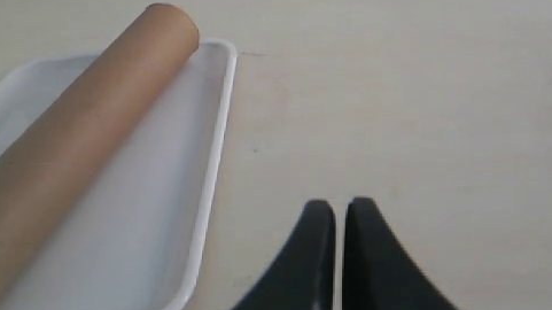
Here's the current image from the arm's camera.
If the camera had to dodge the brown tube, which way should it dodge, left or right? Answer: right
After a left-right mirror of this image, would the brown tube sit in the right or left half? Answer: right
